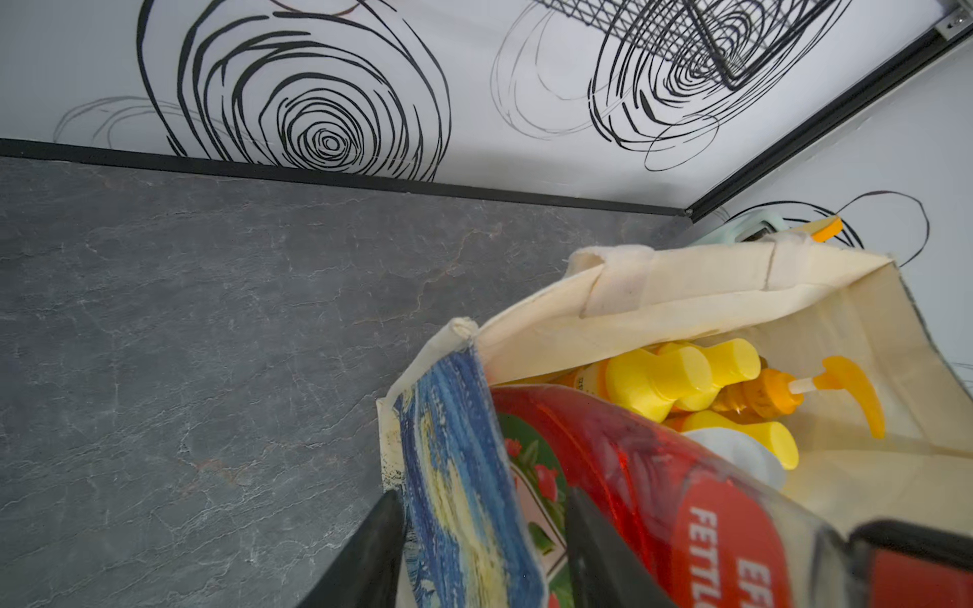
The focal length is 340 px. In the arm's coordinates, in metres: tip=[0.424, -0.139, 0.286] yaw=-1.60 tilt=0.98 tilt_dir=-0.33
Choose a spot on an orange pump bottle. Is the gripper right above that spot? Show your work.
Orange pump bottle: pixel (763, 394)
Spot straight below the gripper: (366, 487)
Gap right in the image ≈ 0.265 m
Gap up in the image ≈ 0.061 m
Image right, in the arm's axes = (cos(yaw), sin(yaw)) = (cos(-1.60), sin(-1.60)) = (-0.029, -1.000)
Image up, in the arm's axes = (-sin(yaw), cos(yaw)) = (1.000, -0.029)
Move = gap right × image right + gap up × image up = 0.265 × (-0.029, -1.000) + 0.061 × (1.000, -0.029) = (0.053, -0.267) m
Goal = tip + move = (0.424, -0.139) + (0.053, -0.267) = (0.477, -0.406) m
Distance to move = √(0.053² + (-0.267)²) = 0.272 m
Lined up (within 0.02 m)? 0.272 ≥ 0.02, so no
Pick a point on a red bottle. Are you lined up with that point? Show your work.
Red bottle: pixel (632, 463)
Spot straight below the gripper: (366, 487)
Gap right in the image ≈ 0.037 m
Gap up in the image ≈ 0.009 m
Image right, in the arm's axes = (cos(yaw), sin(yaw)) = (cos(-1.60), sin(-1.60)) = (-0.029, -1.000)
Image up, in the arm's axes = (-sin(yaw), cos(yaw)) = (1.000, -0.029)
Move = gap right × image right + gap up × image up = 0.037 × (-0.029, -1.000) + 0.009 × (1.000, -0.029) = (0.008, -0.037) m
Goal = tip + move = (0.424, -0.139) + (0.008, -0.037) = (0.432, -0.176) m
Distance to move = √(0.008² + (-0.037)²) = 0.038 m
Lined up (within 0.02 m)? 0.038 ≥ 0.02, so no
